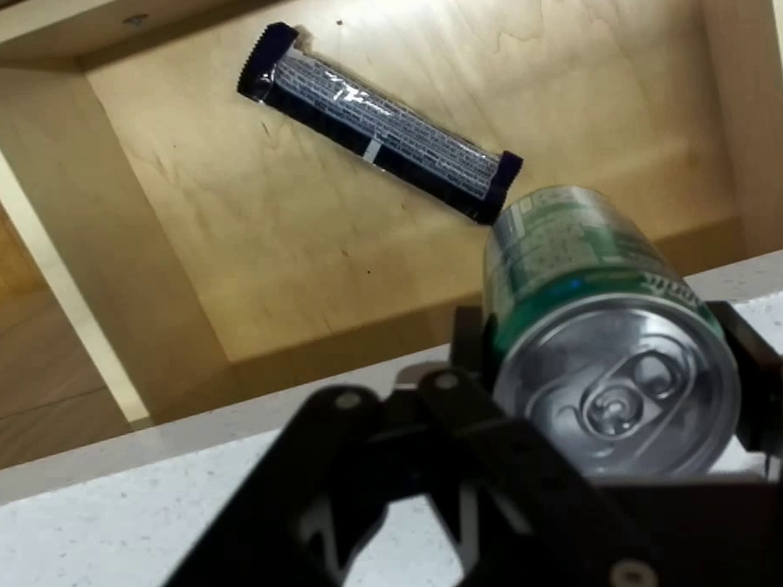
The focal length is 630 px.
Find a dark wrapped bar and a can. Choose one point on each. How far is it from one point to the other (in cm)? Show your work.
Dark wrapped bar: pixel (385, 128), depth ~ 34.1 cm
Can: pixel (616, 397), depth ~ 14.0 cm
Gap in the image plane ~ 13.4 cm
Depth gap = 34.1 - 14.0 = 20.1 cm
Straight-line distance = sqrt(gap in the image plane**2 + depth gap**2) = sqrt(13.4**2 + 20.1**2) = 24.2 cm
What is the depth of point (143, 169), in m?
0.373
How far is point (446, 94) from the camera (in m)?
0.357
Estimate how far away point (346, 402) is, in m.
0.114
